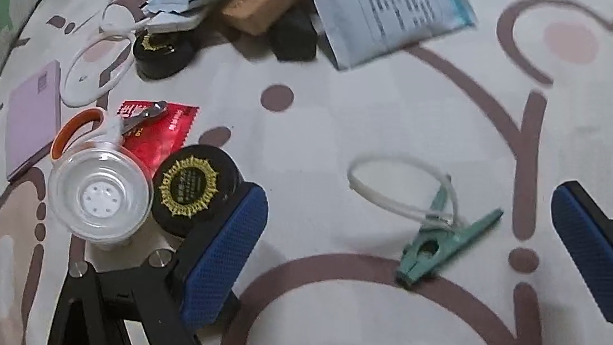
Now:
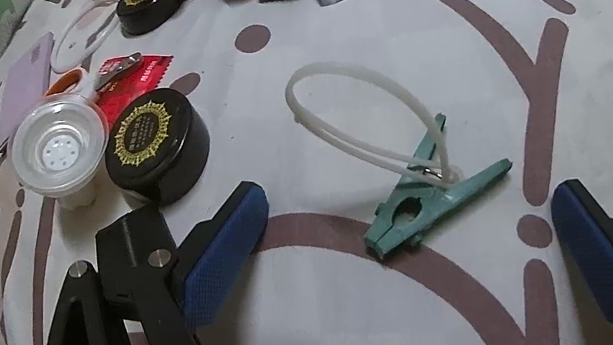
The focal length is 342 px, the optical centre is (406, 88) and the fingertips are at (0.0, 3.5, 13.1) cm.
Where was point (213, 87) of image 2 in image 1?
[246, 143]
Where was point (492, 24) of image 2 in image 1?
[484, 95]
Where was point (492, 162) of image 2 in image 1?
[489, 211]
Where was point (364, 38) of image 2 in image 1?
[380, 106]
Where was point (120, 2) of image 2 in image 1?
[136, 43]
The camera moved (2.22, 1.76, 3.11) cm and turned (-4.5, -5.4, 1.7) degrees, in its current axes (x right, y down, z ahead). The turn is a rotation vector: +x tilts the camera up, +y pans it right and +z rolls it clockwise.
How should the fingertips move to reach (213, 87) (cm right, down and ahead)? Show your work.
Same point in image 1: (246, 143)
Lens distortion: too large to triangulate
Depth ≈ 14.1 cm
Right of the camera ≈ -9.0 cm
Down from the camera ≈ 0.0 cm
Offset = (right, down, depth) - fingertips = (-9.0, 0.0, 14.1) - (0.0, 3.5, 13.1) = (-9.0, -3.5, 1.0) cm
Between the fingers? no
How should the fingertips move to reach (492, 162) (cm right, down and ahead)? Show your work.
Same point in image 1: (489, 211)
Lens distortion: too large to triangulate
Depth ≈ 11.3 cm
Right of the camera = (x - centre x) × depth / focal length = (492 - 406) × 11.3 / 342 = 2.8 cm
Down from the camera = (y - centre y) × depth / focal length = (162 - 88) × 11.3 / 342 = 2.4 cm
Offset = (right, down, depth) - fingertips = (2.8, 2.4, 11.3) - (0.0, 3.5, 13.1) = (2.8, -1.1, -1.8) cm
Between the fingers? maybe
